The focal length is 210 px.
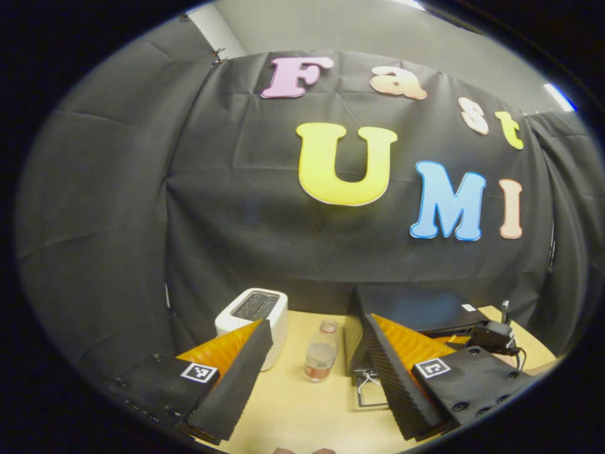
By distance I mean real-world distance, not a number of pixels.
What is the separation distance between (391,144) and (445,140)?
259 millimetres

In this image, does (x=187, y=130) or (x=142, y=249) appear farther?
(x=187, y=130)

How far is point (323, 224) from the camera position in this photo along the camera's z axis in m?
0.660

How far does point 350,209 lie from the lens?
0.644m

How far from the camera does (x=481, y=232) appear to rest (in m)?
0.597

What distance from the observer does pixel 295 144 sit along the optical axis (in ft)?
2.106

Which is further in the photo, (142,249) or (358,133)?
(358,133)

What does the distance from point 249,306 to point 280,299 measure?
92 millimetres

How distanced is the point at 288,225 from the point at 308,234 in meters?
0.075

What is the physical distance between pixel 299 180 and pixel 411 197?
39.8cm

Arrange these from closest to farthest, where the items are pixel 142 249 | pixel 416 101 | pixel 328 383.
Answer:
pixel 328 383 < pixel 142 249 < pixel 416 101

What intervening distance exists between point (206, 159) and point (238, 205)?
0.808ft

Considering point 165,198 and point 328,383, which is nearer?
point 328,383

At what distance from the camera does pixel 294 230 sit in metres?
0.669

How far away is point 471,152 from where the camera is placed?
0.569 meters

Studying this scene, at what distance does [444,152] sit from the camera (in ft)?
1.935

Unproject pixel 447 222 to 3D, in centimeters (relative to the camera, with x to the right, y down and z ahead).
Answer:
(54.9, -2.4, 62.1)

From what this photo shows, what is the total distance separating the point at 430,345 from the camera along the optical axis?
77mm

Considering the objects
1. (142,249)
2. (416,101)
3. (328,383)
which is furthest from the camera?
(416,101)

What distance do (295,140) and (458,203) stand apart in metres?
0.672

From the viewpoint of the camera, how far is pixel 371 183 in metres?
0.622

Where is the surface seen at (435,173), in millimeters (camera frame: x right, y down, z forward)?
(485, -228, 602)

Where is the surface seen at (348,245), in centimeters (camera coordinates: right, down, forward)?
(15.7, 7.1, 66.6)
